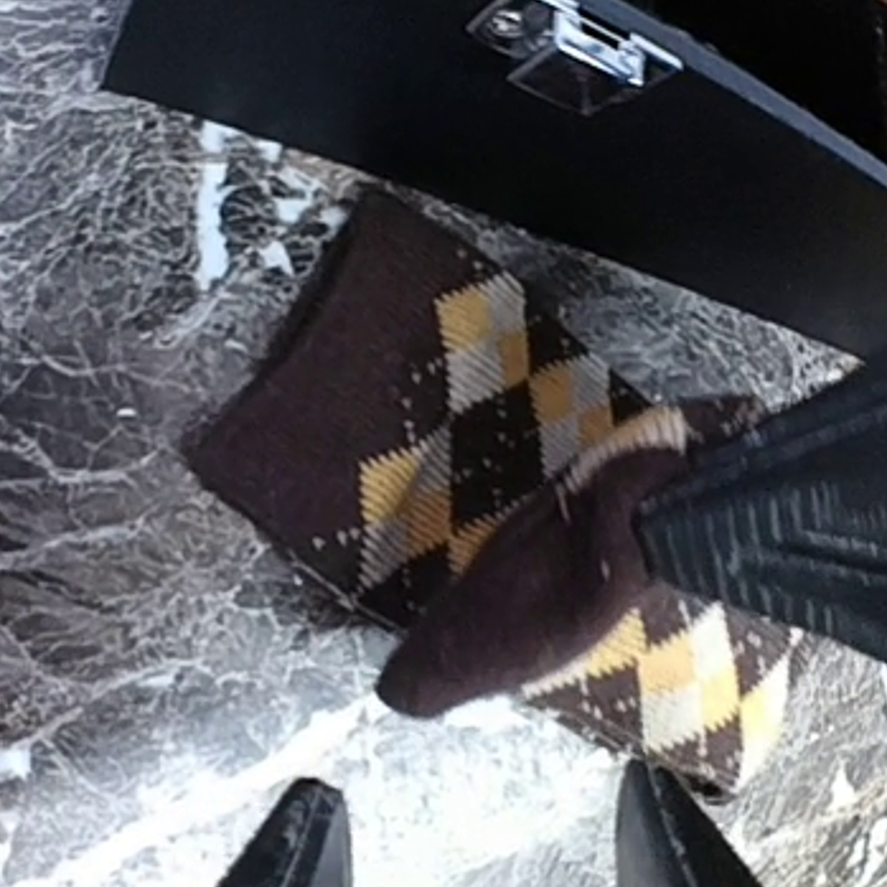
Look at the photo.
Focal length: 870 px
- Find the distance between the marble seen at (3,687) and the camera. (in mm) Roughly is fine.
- Roughly 131 millimetres.
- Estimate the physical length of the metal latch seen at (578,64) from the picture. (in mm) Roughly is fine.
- Roughly 25 millimetres.
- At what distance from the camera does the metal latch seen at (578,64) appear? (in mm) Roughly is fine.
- Roughly 121 millimetres.
